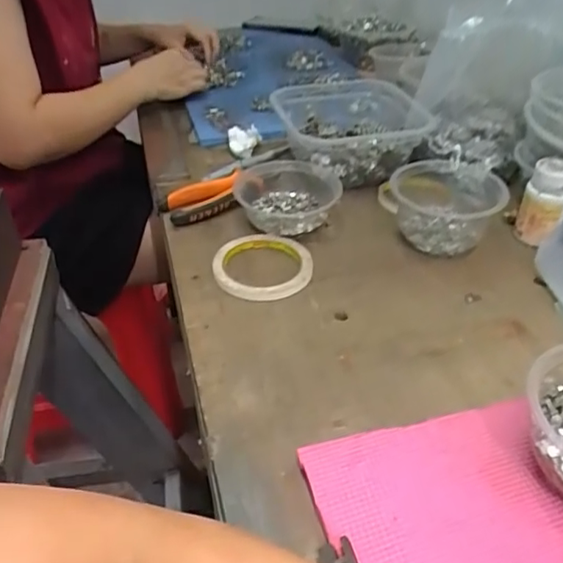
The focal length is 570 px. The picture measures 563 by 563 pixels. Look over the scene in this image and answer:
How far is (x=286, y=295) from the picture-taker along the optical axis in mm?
535

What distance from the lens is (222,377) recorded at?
18.29 inches

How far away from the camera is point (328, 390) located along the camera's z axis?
0.45m

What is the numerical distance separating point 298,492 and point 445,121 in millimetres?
527

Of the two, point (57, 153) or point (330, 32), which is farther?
point (330, 32)

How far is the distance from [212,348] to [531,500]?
10.52 inches

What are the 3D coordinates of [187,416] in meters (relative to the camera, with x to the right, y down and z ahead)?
(-0.220, 0.316, 1.344)

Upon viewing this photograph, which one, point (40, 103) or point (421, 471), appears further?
point (40, 103)

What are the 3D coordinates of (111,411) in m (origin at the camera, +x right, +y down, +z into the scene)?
(-0.256, 0.195, 0.863)

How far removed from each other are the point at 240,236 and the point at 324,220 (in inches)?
3.72

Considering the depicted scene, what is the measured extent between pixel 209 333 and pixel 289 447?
0.14m

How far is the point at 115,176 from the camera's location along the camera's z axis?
91.2 centimetres

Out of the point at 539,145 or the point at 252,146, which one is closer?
the point at 539,145

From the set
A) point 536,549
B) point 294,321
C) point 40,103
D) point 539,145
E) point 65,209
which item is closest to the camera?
point 536,549

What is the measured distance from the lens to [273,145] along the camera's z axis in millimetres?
741

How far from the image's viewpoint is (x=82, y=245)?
3.381 ft

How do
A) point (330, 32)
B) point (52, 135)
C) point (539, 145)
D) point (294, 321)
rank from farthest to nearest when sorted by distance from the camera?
point (330, 32), point (52, 135), point (539, 145), point (294, 321)

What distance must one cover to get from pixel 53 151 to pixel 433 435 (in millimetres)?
664

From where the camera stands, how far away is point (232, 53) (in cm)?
111.8

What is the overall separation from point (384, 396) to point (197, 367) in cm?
15.2

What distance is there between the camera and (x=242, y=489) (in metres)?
0.39

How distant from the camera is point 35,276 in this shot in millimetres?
612

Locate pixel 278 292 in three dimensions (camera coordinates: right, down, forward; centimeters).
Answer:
(-0.2, 1.0, 53.7)
